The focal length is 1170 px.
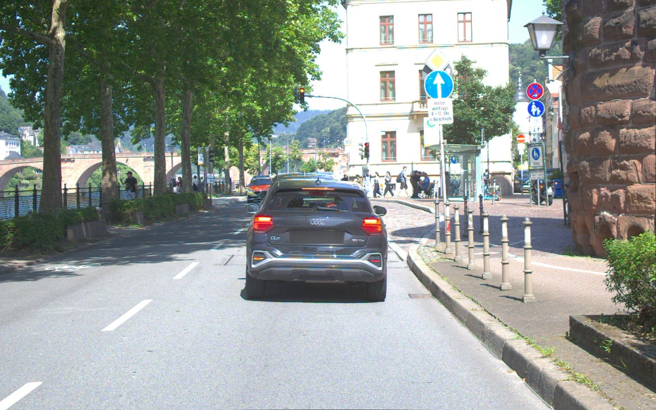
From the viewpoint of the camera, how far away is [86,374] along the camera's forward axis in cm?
920

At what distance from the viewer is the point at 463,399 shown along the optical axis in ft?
27.1

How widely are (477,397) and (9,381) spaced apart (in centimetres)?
362

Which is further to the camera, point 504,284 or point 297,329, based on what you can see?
point 504,284

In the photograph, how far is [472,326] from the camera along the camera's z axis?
40.5 feet

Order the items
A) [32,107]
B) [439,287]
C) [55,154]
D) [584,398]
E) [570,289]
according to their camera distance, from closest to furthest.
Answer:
1. [584,398]
2. [570,289]
3. [439,287]
4. [55,154]
5. [32,107]

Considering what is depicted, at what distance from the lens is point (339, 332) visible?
1186 cm

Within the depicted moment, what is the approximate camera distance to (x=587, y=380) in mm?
7847

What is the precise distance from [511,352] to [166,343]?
327cm

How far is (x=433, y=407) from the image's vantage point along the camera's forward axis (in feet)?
26.0

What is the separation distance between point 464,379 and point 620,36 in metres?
9.51

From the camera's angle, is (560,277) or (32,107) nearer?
(560,277)

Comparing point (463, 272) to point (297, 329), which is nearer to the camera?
point (297, 329)

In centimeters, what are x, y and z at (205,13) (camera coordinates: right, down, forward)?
(-483, -750, 4716)

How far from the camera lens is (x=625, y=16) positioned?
17145 mm

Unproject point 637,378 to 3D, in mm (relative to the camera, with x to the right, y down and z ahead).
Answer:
(2063, 1167, 7741)

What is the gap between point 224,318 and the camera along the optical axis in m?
12.9

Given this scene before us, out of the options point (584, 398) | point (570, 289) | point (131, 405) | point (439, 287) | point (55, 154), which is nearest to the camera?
point (584, 398)

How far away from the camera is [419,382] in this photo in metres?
8.93

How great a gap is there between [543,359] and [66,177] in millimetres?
23639

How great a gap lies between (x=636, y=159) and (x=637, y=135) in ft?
1.21

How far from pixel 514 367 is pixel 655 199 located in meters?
7.61

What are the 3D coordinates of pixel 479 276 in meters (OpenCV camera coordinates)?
(2.14, 1.05, 16.27)
